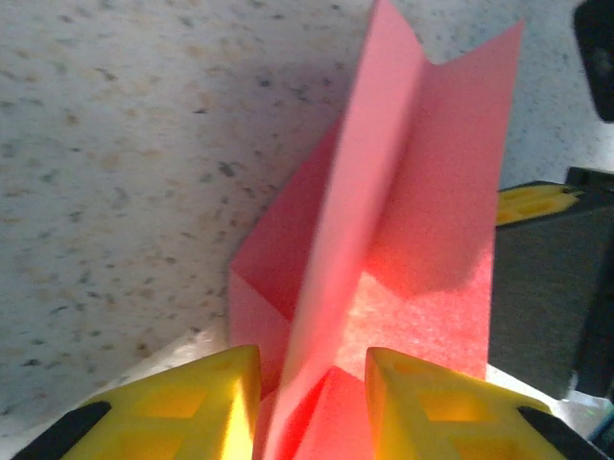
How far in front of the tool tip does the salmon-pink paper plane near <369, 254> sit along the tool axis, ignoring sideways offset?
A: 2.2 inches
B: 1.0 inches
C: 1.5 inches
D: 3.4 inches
C: 1.5 inches

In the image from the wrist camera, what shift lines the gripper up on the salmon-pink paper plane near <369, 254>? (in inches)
right by 0.7 inches; up by 0.4 inches

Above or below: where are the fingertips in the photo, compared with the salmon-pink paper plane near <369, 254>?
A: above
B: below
B: below

